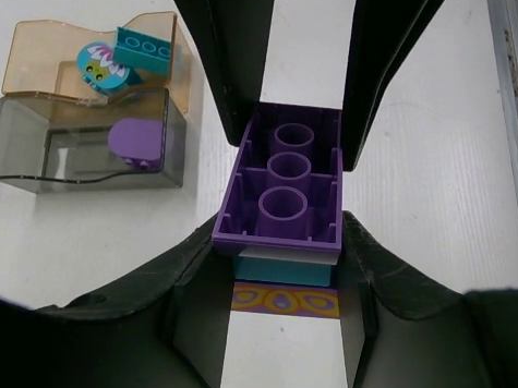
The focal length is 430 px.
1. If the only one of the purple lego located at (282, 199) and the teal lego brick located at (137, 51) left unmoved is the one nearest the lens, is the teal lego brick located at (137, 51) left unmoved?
No.
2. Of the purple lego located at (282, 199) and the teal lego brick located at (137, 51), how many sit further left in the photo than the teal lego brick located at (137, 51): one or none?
None.
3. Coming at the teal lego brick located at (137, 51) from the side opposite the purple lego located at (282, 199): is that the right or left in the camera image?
Left.
